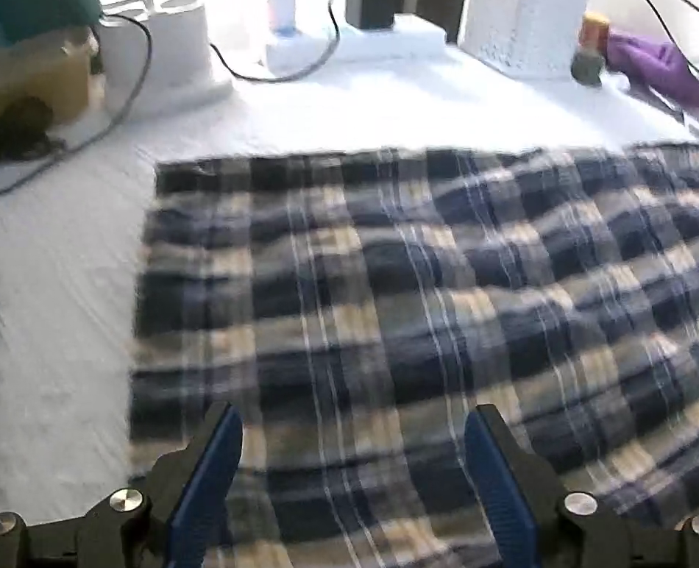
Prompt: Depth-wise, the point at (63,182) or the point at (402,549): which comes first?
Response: The point at (402,549).

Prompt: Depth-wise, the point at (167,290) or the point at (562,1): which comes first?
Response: The point at (167,290).

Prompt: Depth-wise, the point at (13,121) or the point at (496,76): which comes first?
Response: The point at (13,121).

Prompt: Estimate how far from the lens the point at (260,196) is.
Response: 9.1 inches.

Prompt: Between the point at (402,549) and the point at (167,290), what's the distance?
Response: 5.4 inches.

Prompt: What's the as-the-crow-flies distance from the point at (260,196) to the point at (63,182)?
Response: 5.6 inches.

